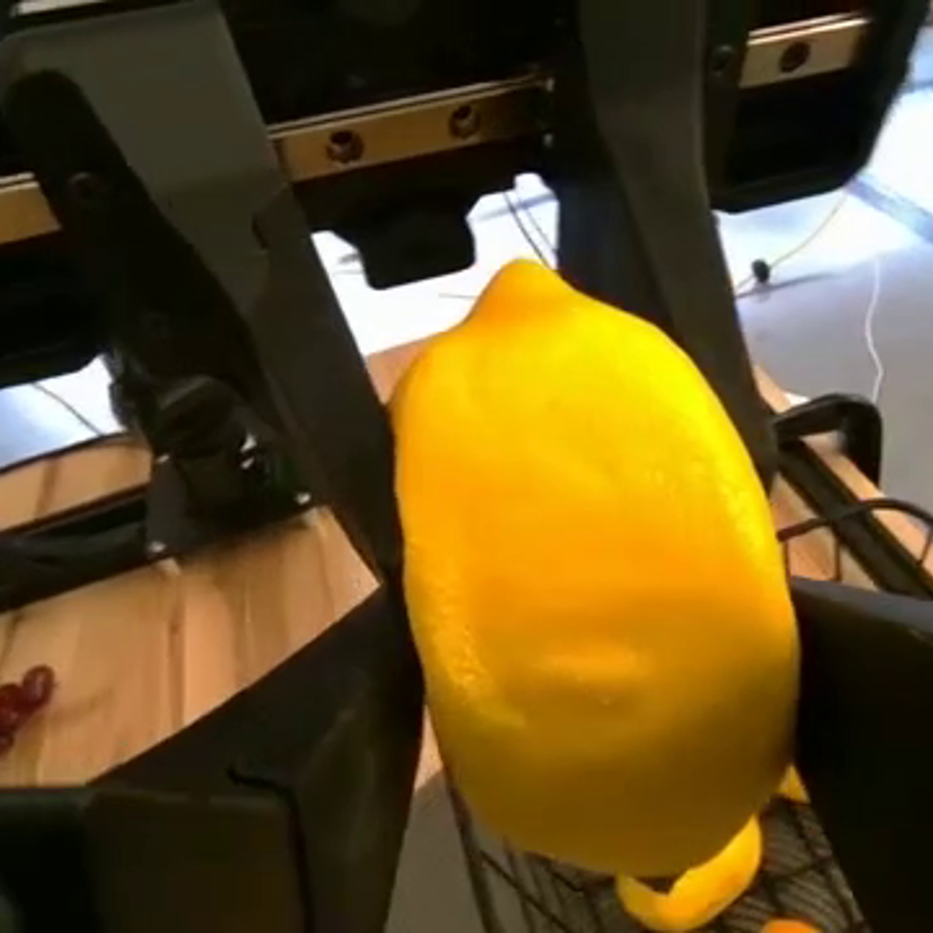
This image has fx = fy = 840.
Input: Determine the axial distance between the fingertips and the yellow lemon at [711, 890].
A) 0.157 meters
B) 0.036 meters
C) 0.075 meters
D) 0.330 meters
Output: A) 0.157 meters
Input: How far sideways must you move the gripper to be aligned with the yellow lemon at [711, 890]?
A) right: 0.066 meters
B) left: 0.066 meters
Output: A) right: 0.066 meters
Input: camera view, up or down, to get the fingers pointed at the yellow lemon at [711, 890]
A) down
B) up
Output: A) down
